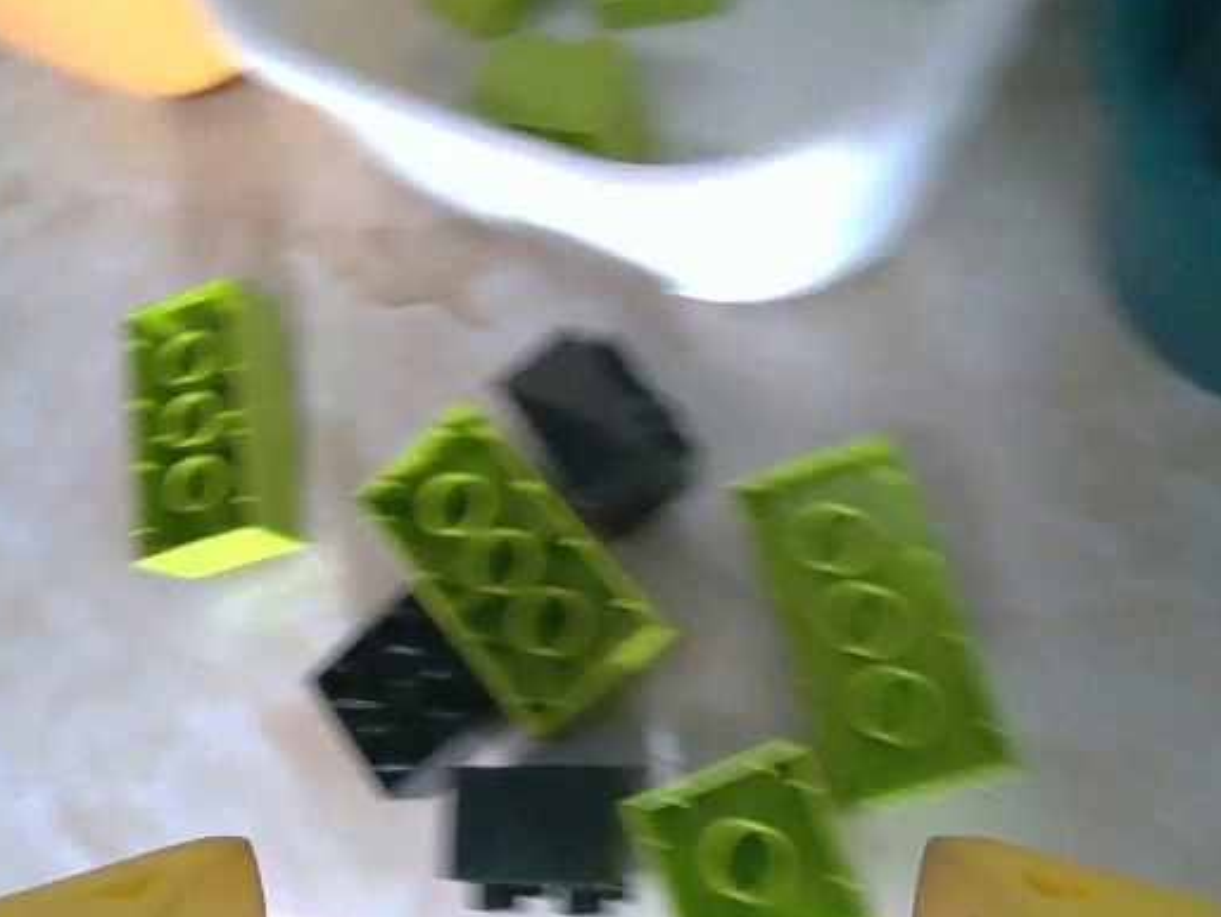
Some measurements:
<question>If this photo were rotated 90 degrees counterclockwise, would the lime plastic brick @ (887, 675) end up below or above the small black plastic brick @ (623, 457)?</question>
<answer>Above</answer>
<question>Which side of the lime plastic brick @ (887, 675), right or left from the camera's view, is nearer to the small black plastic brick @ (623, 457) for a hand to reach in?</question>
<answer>Left</answer>
